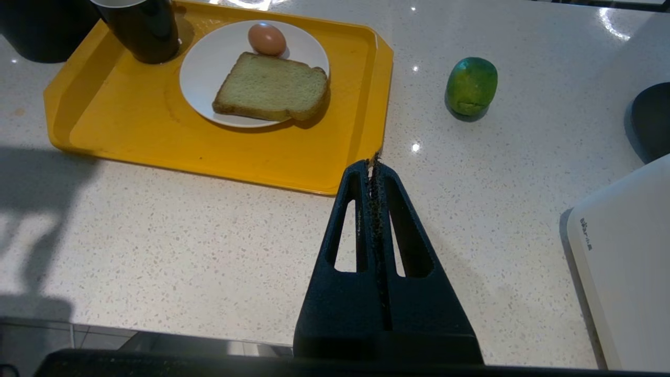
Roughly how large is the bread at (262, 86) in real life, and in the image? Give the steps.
Real size ≈ 13.8 cm
Endpoints: (223, 81), (325, 94)
Size in pixels = √((325 − 223)² + (94 − 81)²) = 103 px
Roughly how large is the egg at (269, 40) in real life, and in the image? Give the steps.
Real size ≈ 5.6 cm
Endpoints: (248, 32), (285, 47)
Size in pixels = √((285 − 248)² + (47 − 32)²) = 40 px
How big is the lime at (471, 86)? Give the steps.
Real size ≈ 7.3 cm
Endpoints: (462, 114), (481, 58)
Size in pixels = √((481 − 462)² + (114 − 58)²) = 59 px
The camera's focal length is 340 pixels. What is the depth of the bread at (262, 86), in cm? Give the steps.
Distance from the camera = focal length × real size / size in pixels = 340 × 13.8 / 103 = 45.6 cm
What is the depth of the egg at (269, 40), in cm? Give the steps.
Distance from the camera = focal length × real size / size in pixels = 340 × 5.6 / 40 = 47.6 cm
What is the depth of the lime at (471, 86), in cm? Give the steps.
Distance from the camera = focal length × real size / size in pixels = 340 × 7.3 / 59 = 42.1 cm
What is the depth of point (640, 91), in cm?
50.3
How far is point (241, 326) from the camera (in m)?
0.330
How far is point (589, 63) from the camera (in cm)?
52.4
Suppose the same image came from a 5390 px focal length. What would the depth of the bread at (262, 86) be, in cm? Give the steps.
Distance from the camera = focal length × real size / size in pixels = 5390 × 13.8 / 103 = 722.2 cm
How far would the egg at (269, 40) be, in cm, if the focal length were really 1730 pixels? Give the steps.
Distance from the camera = focal length × real size / size in pixels = 1730 × 5.6 / 40 = 242.2 cm
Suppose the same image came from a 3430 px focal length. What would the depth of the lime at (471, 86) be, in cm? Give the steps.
Distance from the camera = focal length × real size / size in pixels = 3430 × 7.3 / 59 = 424.4 cm
